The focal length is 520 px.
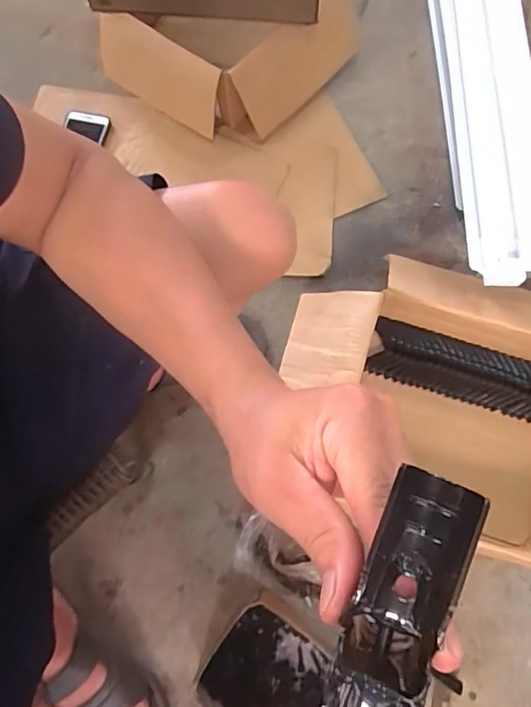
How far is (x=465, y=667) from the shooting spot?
0.715 m

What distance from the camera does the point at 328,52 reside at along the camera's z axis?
89.9 cm

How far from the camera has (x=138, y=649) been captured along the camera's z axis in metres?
0.751

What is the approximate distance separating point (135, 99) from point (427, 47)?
1.937ft

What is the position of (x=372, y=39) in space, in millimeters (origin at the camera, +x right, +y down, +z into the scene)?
(199, -583, 916)

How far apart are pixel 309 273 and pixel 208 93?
365mm

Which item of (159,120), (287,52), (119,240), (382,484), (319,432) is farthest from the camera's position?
(159,120)

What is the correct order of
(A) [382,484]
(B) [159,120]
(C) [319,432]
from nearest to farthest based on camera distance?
(A) [382,484] → (C) [319,432] → (B) [159,120]

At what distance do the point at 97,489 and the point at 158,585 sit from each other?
245 millimetres

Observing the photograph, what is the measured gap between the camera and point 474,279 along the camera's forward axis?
0.785 meters

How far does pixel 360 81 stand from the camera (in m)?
0.971

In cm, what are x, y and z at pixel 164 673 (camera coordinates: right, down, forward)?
(-13.0, 41.8, 74.1)

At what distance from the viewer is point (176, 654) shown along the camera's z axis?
748mm

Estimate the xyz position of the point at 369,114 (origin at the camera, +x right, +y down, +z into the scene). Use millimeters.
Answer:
(201, -461, 963)

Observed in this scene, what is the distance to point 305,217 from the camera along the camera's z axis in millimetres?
877

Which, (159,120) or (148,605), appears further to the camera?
(159,120)

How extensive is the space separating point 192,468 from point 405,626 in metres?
0.639

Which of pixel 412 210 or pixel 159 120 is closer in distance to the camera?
pixel 412 210

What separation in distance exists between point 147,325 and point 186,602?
1.802 ft

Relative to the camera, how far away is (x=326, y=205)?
34.91 inches

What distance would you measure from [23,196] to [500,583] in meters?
0.755

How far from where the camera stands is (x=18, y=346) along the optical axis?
512 millimetres
